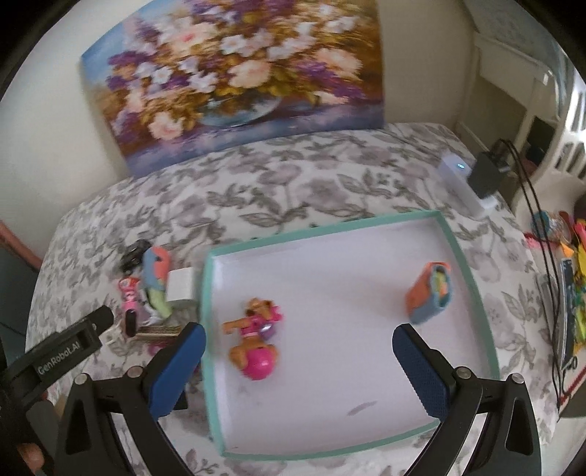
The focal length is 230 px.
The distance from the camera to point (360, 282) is 240 mm.
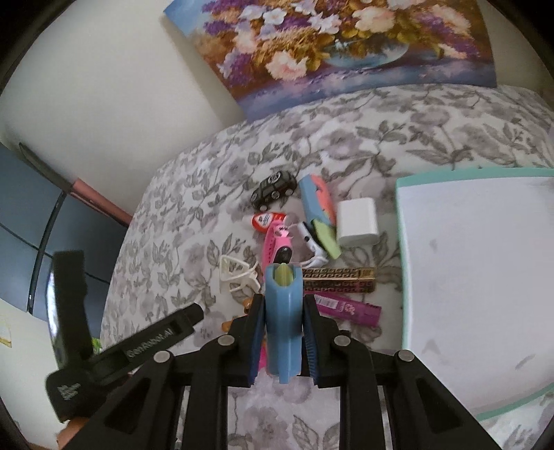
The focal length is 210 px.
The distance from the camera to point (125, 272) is 498 mm.
